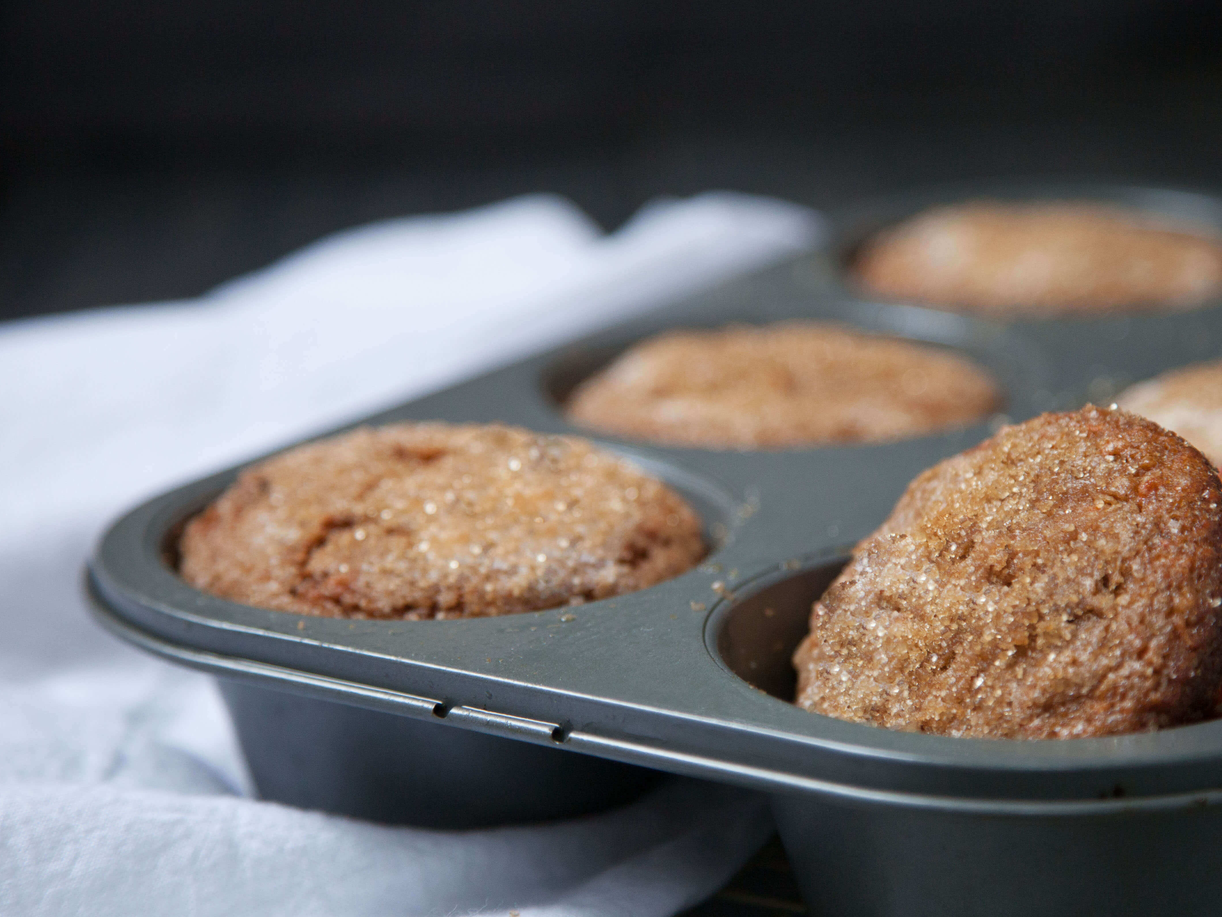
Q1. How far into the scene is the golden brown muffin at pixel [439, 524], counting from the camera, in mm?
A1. 325 millimetres

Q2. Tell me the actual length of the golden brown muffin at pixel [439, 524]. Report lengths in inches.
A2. 2.8 inches

